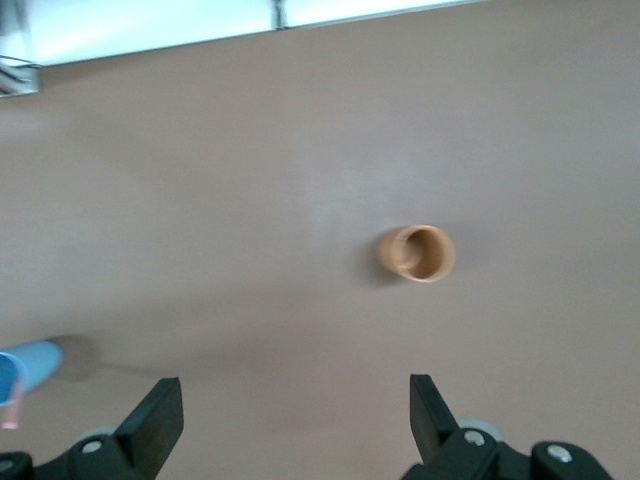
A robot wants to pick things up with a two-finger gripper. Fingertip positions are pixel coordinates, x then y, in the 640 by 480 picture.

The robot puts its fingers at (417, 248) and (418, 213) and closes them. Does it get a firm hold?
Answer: Yes

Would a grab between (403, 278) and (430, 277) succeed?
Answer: No

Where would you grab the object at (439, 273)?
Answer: [[406, 278], [407, 222]]

